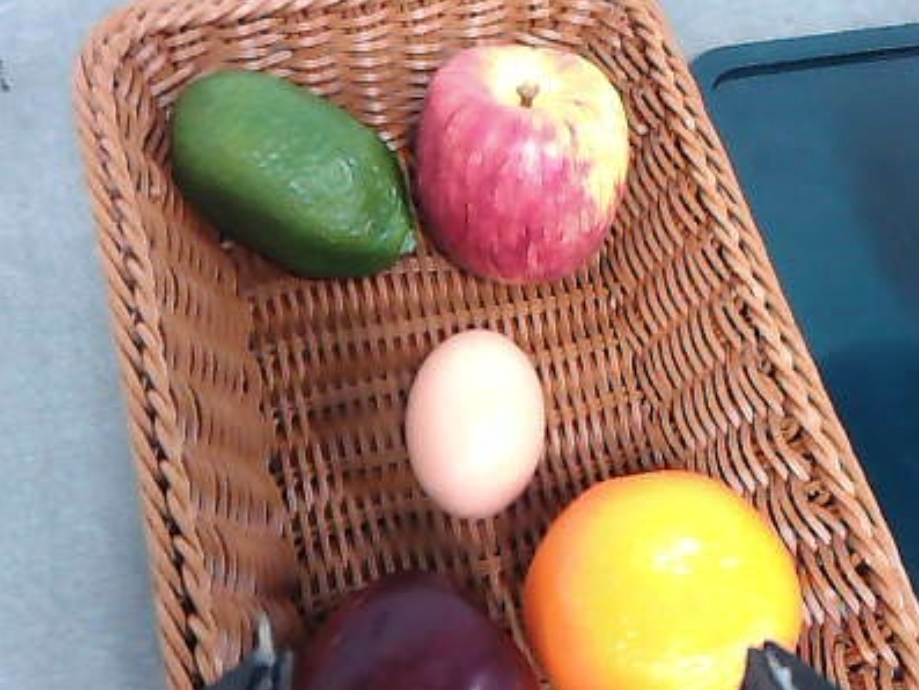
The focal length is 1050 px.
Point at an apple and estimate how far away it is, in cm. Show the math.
Pixel: (522, 137)
Edges: (502, 278), (537, 49)
Size in the image = sqrt((537 - 502)**2 + (278 - 49)**2) = 232 px
Physical size ~ 7.4 cm
Distance = focal length * physical size / size in the image = 1050 * 7.4 / 232 = 33.5 cm
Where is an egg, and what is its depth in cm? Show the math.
Pixel: (475, 413)
Edges: (474, 329), (474, 517)
Size in the image = 517 - 329 = 188 px
Physical size ~ 5.9 cm
Distance = focal length * physical size / size in the image = 1050 * 5.9 / 188 = 33.0 cm
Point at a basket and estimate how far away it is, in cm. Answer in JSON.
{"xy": [262, 378], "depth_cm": 35.3}
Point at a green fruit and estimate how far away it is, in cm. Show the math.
Pixel: (283, 172)
Edges: (175, 109), (412, 245)
Size in the image = sqrt((412 - 175)**2 + (245 - 109)**2) = 273 px
Physical size ~ 8.4 cm
Distance = focal length * physical size / size in the image = 1050 * 8.4 / 273 = 32.3 cm
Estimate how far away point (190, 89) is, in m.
0.333
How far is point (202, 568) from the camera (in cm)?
27.2
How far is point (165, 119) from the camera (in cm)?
35.1
